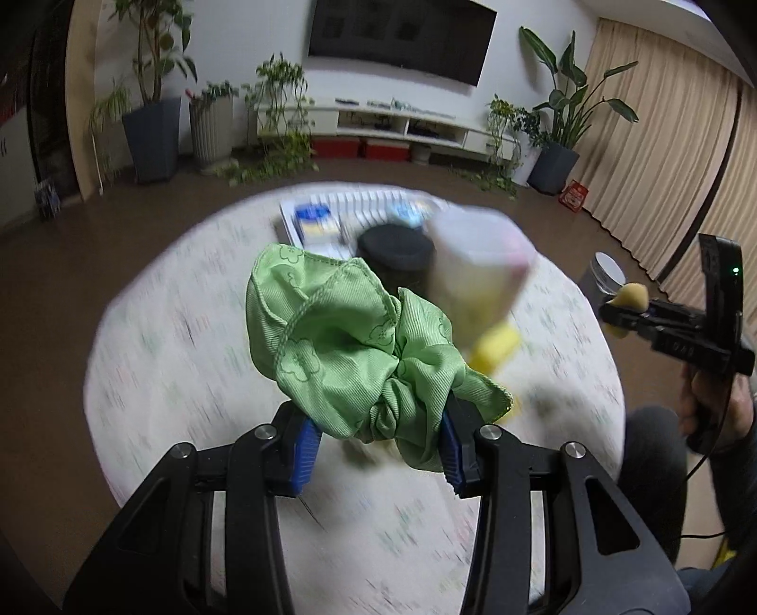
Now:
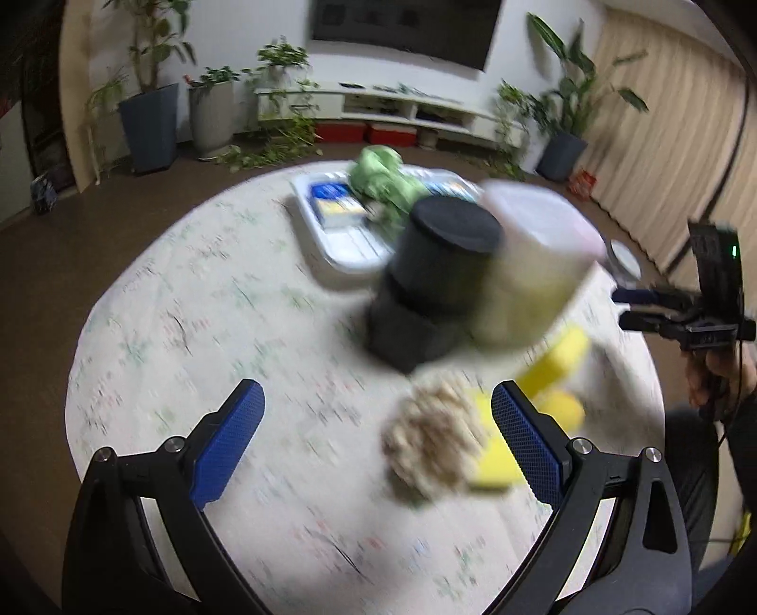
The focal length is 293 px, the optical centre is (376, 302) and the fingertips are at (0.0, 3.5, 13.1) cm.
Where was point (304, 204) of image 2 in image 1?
[289, 224]
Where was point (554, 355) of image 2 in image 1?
[481, 352]
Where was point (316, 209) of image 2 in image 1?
[299, 229]
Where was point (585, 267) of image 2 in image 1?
[518, 278]
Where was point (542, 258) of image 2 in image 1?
[474, 271]
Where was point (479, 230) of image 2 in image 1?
[412, 250]
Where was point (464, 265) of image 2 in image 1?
[399, 278]
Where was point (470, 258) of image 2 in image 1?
[404, 273]
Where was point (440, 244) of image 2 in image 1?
[377, 263]
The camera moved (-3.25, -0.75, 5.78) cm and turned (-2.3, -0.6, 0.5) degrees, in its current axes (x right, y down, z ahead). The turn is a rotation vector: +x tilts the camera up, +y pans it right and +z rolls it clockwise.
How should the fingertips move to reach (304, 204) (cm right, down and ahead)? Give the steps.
Match in image 1: (289, 224)
Lens distortion: too large to triangulate
Depth ≈ 30.0 cm
Right of the camera ≈ -7.8 cm
Down from the camera ≈ -10.7 cm
From the fingertips = (right, down, depth) − fingertips = (-7.8, -10.7, 30.0) − (0.0, 3.5, 13.1) = (-7.8, -14.2, 16.9) cm
Would the fingertips close on that exact spot? no
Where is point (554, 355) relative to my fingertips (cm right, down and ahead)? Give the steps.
Match in image 1: (481, 352)
Lens distortion: too large to triangulate
Depth ≈ 17.5 cm
Right of the camera ≈ 12.5 cm
Down from the camera ≈ 3.7 cm
From the fingertips = (right, down, depth) − fingertips = (12.5, 3.7, 17.5) − (0.0, 3.5, 13.1) = (12.5, 0.2, 4.4) cm
Would the fingertips close on that exact spot? no
